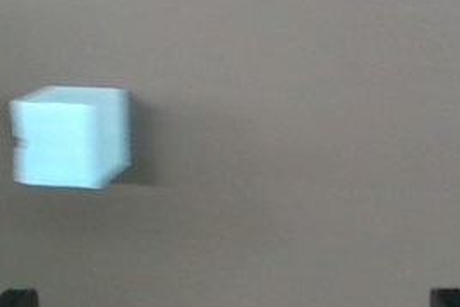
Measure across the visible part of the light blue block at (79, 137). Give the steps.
Actual span ≈ 8.6 cm
Edge pixels: (16, 137), (129, 137)
Apparent span = 129 − 16 = 113 px
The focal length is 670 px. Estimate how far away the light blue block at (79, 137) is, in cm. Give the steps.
Depth = focal length × actual span ÷ apparent span = 670 × 8.6 ÷ 113 = 51.0 cm
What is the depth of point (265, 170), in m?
0.519
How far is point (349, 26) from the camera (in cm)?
48.9
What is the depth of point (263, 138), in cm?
51.4
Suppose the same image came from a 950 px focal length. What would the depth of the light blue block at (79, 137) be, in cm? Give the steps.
Depth = focal length × actual span ÷ apparent span = 950 × 8.6 ÷ 113 = 72.3 cm
